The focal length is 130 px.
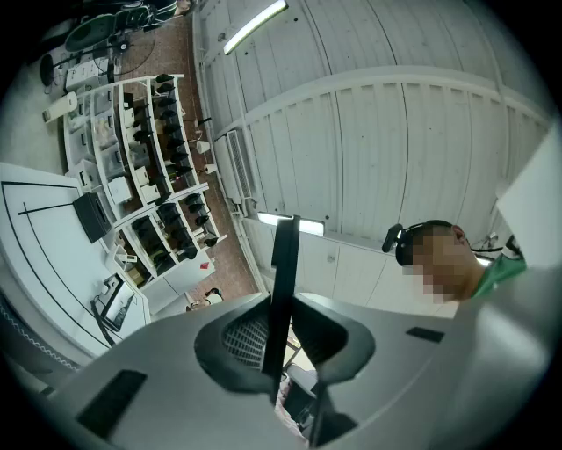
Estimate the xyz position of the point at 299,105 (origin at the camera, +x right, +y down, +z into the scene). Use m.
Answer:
(0.265, -1.640, 1.423)

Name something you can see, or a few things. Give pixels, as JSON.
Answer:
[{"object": "handset", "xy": [284, 264]}]

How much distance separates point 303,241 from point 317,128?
1.907m

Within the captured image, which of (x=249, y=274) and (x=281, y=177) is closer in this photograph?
(x=281, y=177)

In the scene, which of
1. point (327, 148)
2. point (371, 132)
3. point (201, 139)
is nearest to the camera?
point (371, 132)

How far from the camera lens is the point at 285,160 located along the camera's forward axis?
1.991 metres

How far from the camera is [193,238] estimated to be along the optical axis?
205.7cm

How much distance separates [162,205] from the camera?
5.118ft

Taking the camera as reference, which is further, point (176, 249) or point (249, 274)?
point (249, 274)

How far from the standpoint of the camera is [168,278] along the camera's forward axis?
1.798 m

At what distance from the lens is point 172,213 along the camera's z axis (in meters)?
1.718

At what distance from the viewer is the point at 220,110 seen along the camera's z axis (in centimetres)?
223.3

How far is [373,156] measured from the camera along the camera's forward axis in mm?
1220

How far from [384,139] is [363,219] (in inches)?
40.09

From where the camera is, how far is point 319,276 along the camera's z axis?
8.882 ft

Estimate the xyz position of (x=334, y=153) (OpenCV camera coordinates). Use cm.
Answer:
(68.5, -93.3, 149.6)

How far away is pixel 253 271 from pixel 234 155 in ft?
10.493

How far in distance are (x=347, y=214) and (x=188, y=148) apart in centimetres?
265.0
